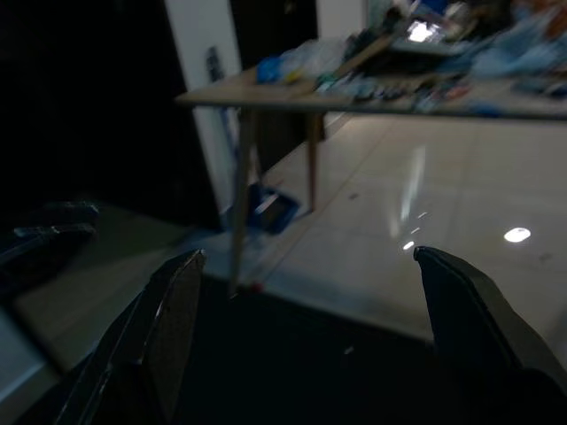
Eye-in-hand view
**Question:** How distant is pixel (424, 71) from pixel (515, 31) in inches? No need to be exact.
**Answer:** 7 in.

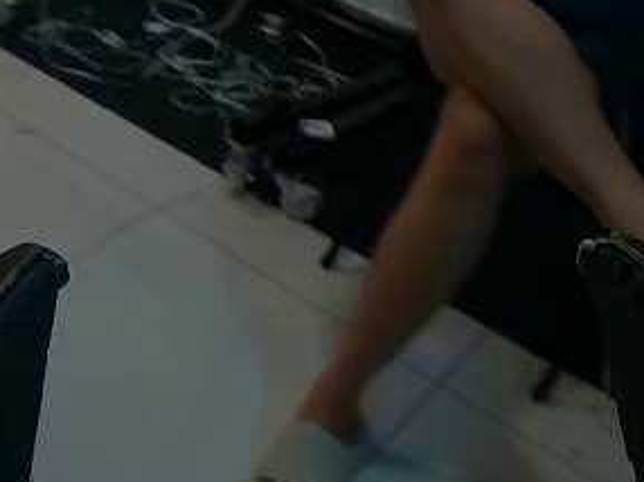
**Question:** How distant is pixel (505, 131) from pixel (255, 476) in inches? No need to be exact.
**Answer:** 19 in.

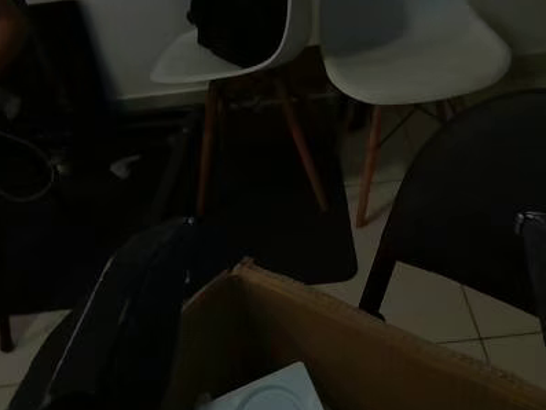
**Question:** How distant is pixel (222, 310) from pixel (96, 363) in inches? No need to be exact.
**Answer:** 18 in.

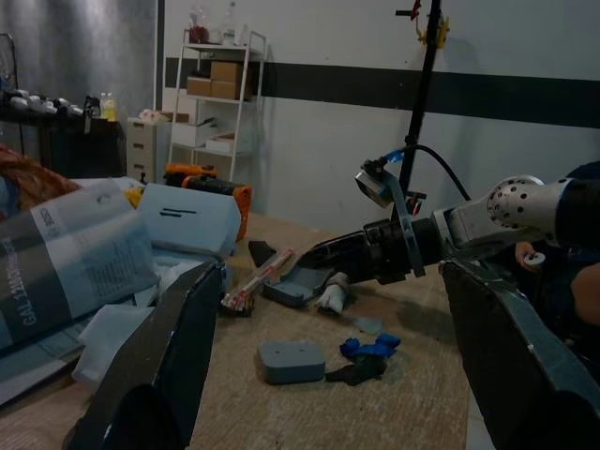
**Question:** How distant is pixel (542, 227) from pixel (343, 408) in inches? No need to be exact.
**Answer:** 9 in.

